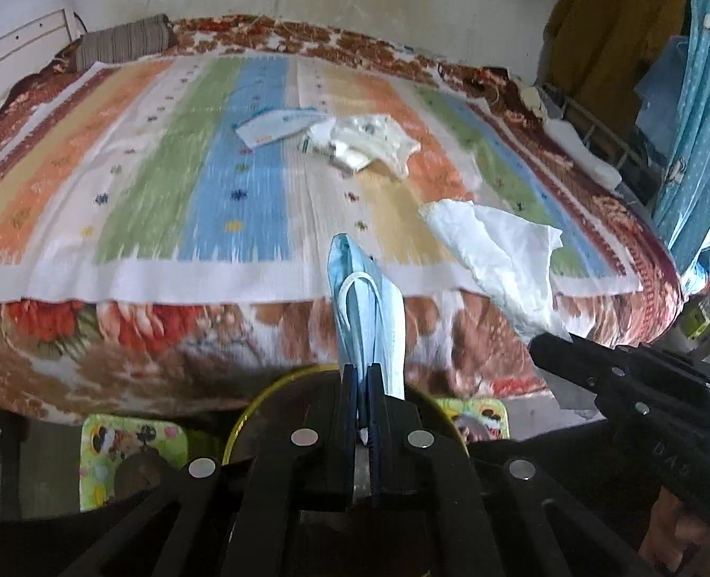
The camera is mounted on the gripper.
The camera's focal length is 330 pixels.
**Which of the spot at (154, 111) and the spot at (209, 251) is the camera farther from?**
the spot at (154, 111)

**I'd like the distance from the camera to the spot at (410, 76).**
around 0.931 metres

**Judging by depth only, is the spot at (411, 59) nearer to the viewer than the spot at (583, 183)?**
no

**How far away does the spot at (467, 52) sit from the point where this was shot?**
around 1.047 metres

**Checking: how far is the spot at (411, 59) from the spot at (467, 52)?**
around 0.323 metres

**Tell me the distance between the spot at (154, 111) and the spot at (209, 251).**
around 0.409 metres

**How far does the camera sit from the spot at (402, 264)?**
around 0.351 metres

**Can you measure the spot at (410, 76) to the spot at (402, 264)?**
around 0.920 metres

